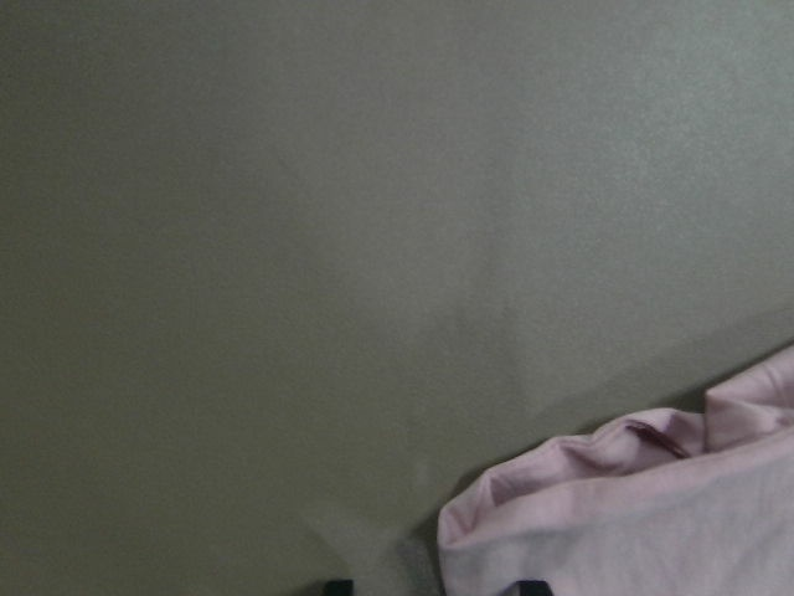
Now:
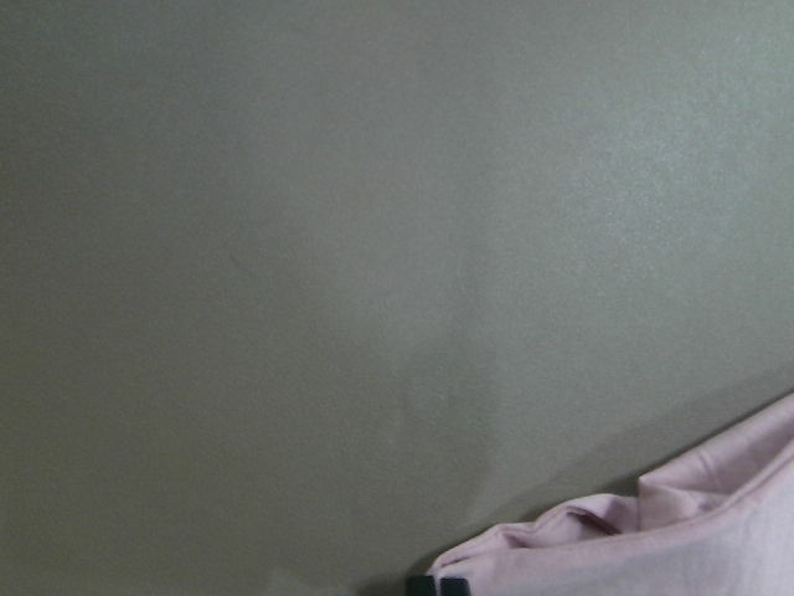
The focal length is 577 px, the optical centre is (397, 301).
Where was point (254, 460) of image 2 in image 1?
[299, 374]
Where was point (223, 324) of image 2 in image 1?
[263, 233]
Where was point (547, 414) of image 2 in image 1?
[603, 330]
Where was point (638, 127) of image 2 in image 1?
[704, 20]
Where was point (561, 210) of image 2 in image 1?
[620, 111]
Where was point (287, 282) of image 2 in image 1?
[328, 188]
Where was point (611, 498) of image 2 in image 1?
[671, 412]
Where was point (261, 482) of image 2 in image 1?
[306, 397]
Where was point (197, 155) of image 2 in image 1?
[230, 50]
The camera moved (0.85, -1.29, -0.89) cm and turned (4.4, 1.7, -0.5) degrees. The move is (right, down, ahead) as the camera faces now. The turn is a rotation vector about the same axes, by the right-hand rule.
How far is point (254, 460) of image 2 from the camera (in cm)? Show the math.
Match in image 1: (299, 374)
Lens distortion: small
With the camera's turn undone = (299, 374) rotated by (-4.4, -1.7, 0.5) degrees = (279, 419)
Shift in y = 419 - 460 = -41 px
Pixels from centre = 419 - 301 = 118 px
Depth = (focal length * move down - pixels from centre * move ahead) / shift = (577 * (-1.29) - 118 * (-0.89)) / (-41) = (-744.33 - (-105.02)) / (-41) = -639.31 / (-41) = 15.6 cm
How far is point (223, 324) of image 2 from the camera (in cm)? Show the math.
Match in image 1: (263, 233)
Lens distortion: small
With the camera's turn undone = (263, 233) rotated by (-4.4, -1.7, 0.5) degrees = (246, 276)
Shift in y = 276 - 324 = -48 px
Pixels from centre = 276 - 301 = -25 px
Depth = (focal length * move down - pixels from centre * move ahead) / shift = (577 * (-1.29) - (-25) * (-0.89)) / (-48) = (-744.33 - 22.25) / (-48) = -766.58 / (-48) = 16.0 cm
